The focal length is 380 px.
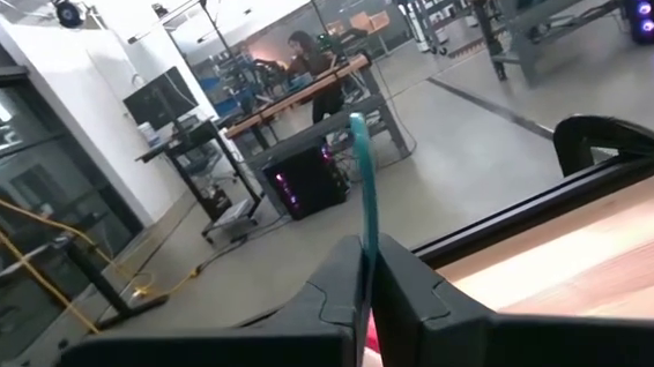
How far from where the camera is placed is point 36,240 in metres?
2.353

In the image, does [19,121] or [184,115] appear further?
[19,121]

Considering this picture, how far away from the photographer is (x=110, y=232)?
13.216ft

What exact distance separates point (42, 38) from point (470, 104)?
4.334m

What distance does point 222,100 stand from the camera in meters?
3.844

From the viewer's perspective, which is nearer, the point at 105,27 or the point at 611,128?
the point at 611,128

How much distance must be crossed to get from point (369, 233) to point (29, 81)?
492.0 centimetres

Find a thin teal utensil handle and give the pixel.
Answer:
(370, 211)

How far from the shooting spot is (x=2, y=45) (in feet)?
11.853

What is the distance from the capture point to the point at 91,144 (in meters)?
4.006

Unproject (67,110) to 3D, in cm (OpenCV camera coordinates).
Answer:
(-269.2, -76.1, 385.5)

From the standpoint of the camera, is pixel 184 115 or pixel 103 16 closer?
pixel 184 115

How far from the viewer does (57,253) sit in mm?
2265

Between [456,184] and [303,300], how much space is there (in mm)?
2314

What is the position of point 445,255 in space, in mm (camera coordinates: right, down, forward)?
(104, 63, 327)

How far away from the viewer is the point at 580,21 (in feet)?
10.065

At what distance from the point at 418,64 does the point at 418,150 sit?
151.7 centimetres

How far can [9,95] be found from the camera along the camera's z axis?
3611 mm
